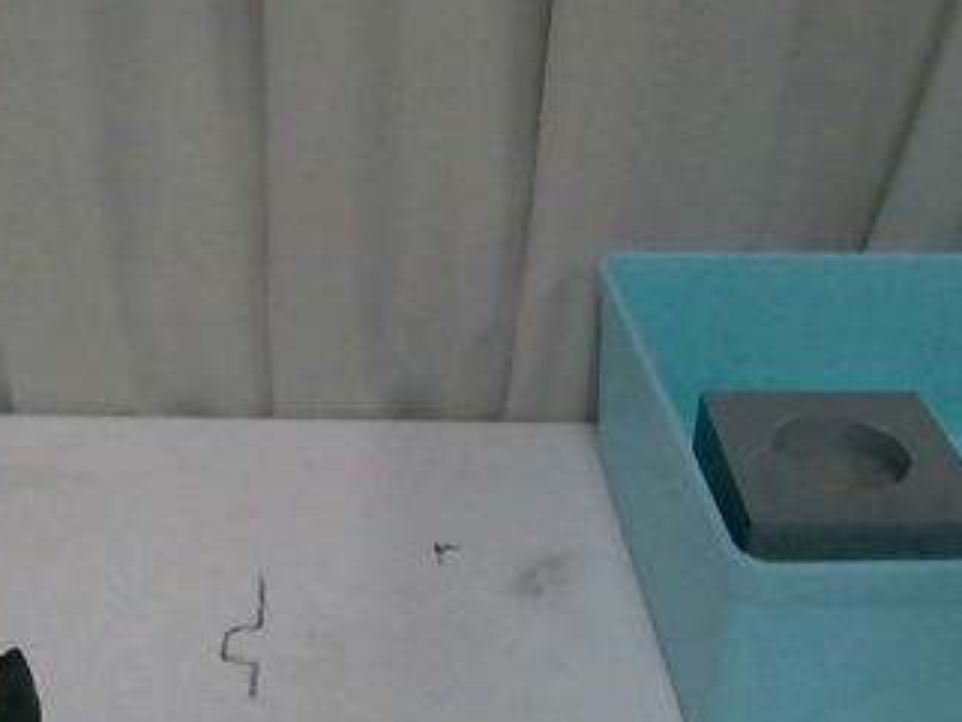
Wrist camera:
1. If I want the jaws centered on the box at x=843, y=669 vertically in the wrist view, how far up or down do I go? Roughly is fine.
Should be 20 cm down.
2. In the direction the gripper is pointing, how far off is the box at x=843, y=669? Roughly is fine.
22 cm along the approach axis.
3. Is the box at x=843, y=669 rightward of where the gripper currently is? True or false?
true
